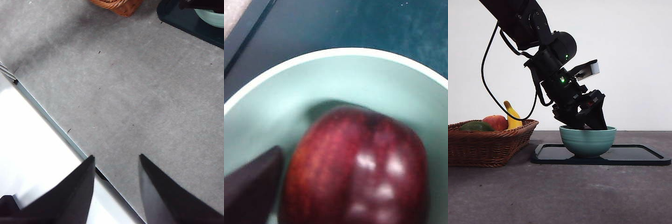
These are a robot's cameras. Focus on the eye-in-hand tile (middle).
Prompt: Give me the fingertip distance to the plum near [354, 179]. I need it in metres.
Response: ~0.020 metres

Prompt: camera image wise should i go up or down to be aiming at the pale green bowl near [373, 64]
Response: up

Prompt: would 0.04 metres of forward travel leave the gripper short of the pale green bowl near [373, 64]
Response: no

